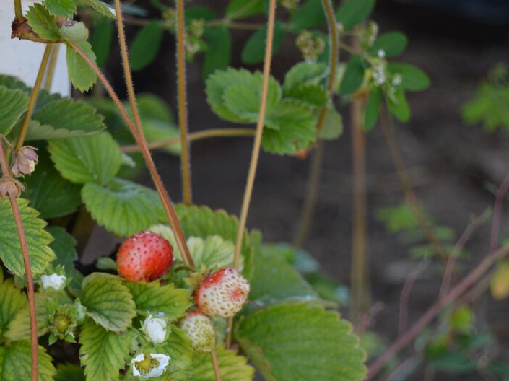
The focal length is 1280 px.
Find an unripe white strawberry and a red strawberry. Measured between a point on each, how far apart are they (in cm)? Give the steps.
Unripe white strawberry: pixel (223, 293), depth ≈ 53.4 cm
Red strawberry: pixel (144, 257), depth ≈ 54.1 cm
Gap across the image ≈ 3.6 cm
Depth gap = 54.1 − 53.4 = 0.7 cm
Straight-line distance = √(gap across the image² + depth gap²) = √(3.6² + 0.7²) = 3.7 cm
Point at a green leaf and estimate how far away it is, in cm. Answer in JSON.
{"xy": [306, 360], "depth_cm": 59.5}
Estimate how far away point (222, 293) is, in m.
0.535
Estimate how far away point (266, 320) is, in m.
0.601
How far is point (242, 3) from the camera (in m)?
0.713
